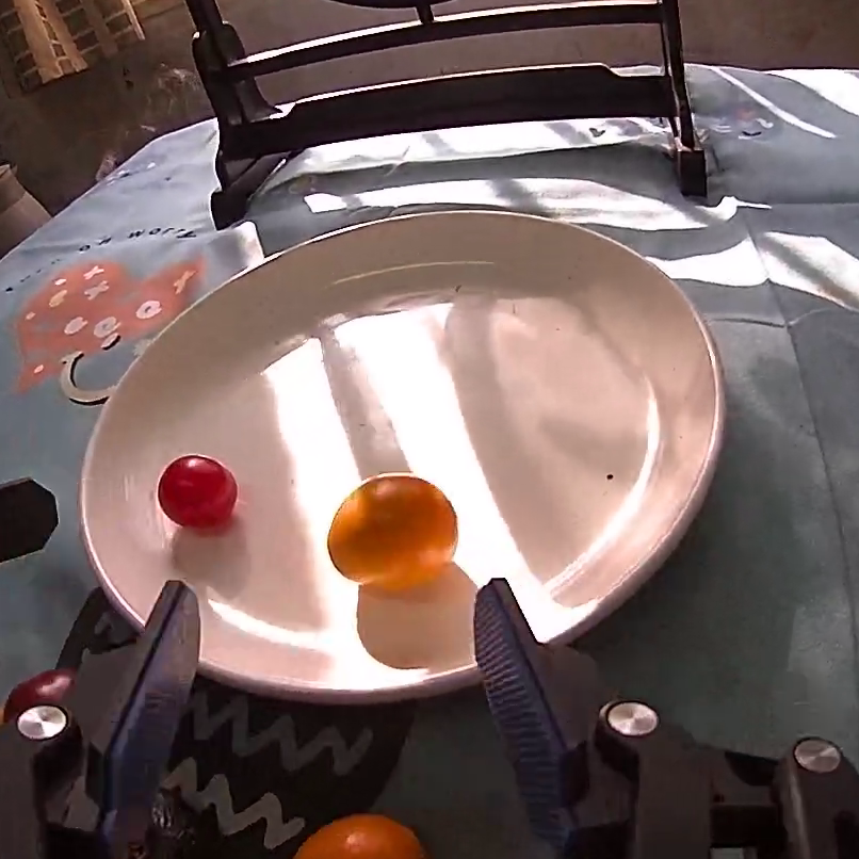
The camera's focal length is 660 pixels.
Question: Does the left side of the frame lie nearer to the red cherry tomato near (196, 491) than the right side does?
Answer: Yes.

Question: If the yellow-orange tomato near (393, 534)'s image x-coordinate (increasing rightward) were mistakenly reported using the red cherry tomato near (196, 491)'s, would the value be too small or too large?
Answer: Too small.

